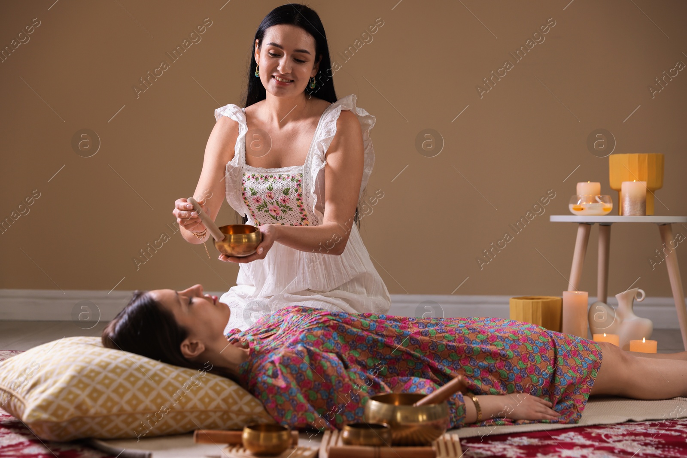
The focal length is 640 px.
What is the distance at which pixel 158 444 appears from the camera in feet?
4.96

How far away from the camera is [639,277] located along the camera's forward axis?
11.9 ft

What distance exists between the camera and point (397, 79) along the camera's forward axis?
12.1ft

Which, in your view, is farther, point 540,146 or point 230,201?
point 540,146

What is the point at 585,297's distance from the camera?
2.47 metres

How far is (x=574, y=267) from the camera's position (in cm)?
286

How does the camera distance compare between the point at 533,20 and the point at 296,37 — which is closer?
the point at 296,37

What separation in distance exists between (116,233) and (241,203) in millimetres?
1856

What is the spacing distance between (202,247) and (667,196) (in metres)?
2.65

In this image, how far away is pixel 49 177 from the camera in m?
3.80

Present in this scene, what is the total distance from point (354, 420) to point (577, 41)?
2.87m

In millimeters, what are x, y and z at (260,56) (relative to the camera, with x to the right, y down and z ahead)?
(-274, -571, 2129)

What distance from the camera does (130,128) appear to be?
12.3 feet

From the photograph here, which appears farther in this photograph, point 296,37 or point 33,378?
point 296,37

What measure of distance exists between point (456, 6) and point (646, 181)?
152 cm

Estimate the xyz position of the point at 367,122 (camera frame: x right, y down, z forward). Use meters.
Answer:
(0.08, -0.38, 2.28)

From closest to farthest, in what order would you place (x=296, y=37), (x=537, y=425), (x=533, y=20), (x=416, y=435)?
1. (x=416, y=435)
2. (x=537, y=425)
3. (x=296, y=37)
4. (x=533, y=20)

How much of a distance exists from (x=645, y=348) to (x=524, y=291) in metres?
1.24

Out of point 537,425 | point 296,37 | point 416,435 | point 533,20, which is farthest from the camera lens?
point 533,20

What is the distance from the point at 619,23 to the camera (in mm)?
3592

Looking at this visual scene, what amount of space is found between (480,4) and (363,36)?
68cm

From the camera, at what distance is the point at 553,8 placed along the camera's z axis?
3605mm

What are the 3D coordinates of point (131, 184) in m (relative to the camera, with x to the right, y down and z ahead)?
(-1.24, -0.26, 3.77)
